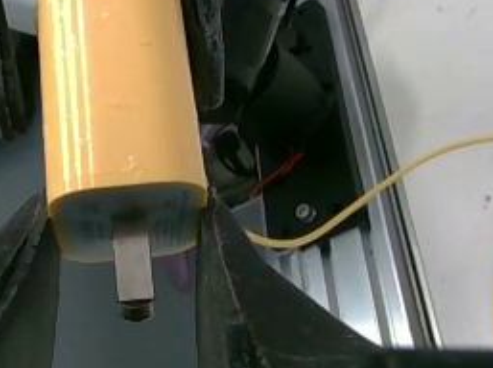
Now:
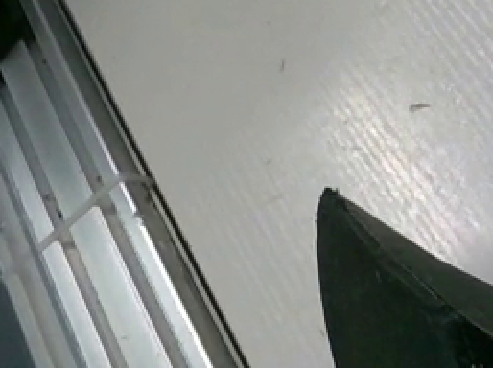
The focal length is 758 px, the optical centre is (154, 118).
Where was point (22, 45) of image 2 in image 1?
[356, 232]
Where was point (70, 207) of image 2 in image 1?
out of view
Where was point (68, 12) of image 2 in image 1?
[406, 219]
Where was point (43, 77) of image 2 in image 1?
[370, 269]
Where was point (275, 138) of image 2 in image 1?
out of view
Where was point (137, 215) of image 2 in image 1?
out of view
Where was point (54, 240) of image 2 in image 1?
out of view
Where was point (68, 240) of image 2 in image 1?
out of view
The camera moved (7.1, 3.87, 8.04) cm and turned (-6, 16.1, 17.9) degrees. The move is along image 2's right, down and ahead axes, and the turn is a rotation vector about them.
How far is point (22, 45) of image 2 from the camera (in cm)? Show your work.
Match in image 1: (356, 232)
Lens distortion: small
Without the rotation = (356, 232) rotated by (6, -16.1, -17.9) degrees = (153, 118)
Parallax in x = 153 - 22 = 131 px
Pixels from centre = 153 - 154 = -1 px
Depth = (focal length · move right - pixels from centre · move ahead) / parallax = (758 · 7.1 - (-1) · 8.04) / 131 = (5381.8 - (-8.04)) / 131 = 5389.84 / 131 = 41.1 cm
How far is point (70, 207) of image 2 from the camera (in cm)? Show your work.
Match in image 1: out of view, so can't triangulate
Estimated depth ≈ 36.1 cm
